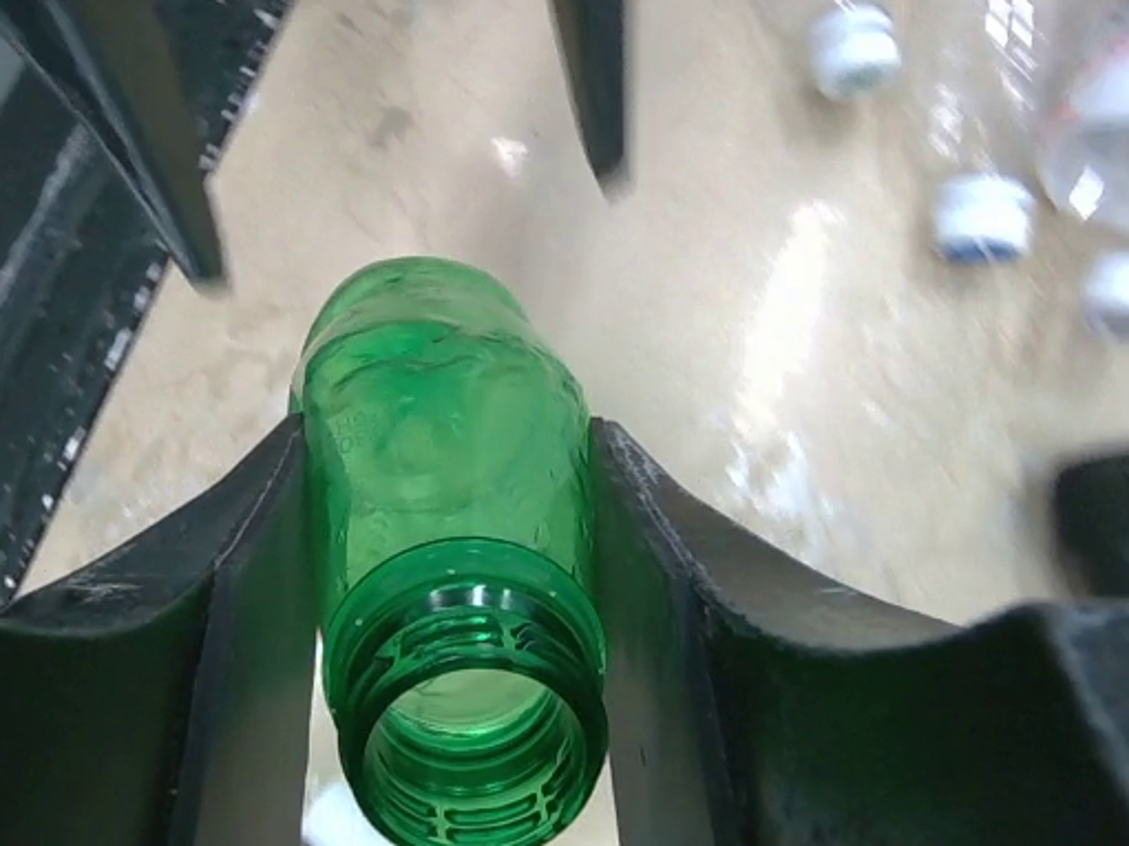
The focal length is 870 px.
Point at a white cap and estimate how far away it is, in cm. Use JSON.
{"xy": [856, 56], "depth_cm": 32.2}
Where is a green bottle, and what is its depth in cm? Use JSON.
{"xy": [442, 416], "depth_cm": 12.3}
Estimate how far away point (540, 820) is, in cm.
9.8
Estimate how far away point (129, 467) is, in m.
0.354
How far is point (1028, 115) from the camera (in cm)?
32.3
